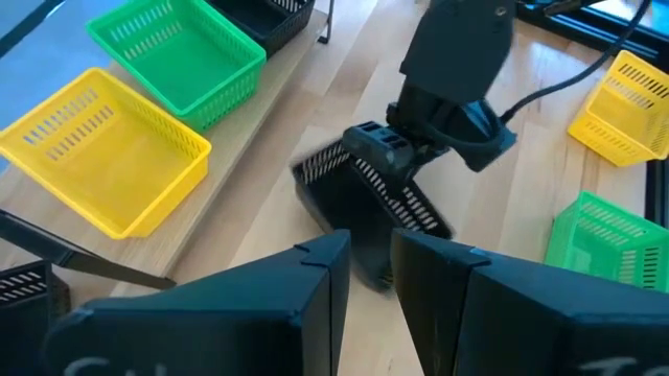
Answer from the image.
What lateral offset do the fingertips have to make up to be aligned with the yellow basket at (108, 151)?
=> left 262 millimetres
What's the camera depth reading for the yellow basket at (108, 151)?
=> 367 millimetres
Along the line the hand is pointing, how far ahead of the fingertips does the green basket at (180, 47) lie?
=> 356 millimetres
Side offset from my fingertips to the green basket at (180, 47)?
=> left 206 millimetres
